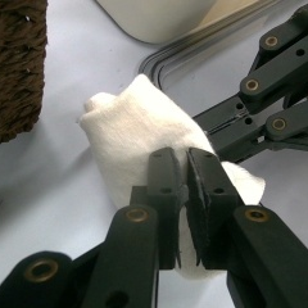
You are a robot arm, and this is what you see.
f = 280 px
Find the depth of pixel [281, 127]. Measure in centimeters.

That's 11.0cm.

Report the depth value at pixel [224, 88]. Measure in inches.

Maybe 7.7in.

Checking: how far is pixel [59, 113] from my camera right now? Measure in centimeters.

Roughly 13.9cm.

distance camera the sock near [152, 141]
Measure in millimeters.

91mm from the camera.

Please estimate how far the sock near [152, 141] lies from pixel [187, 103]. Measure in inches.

Straight line: 3.6in.

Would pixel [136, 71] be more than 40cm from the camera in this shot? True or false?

false

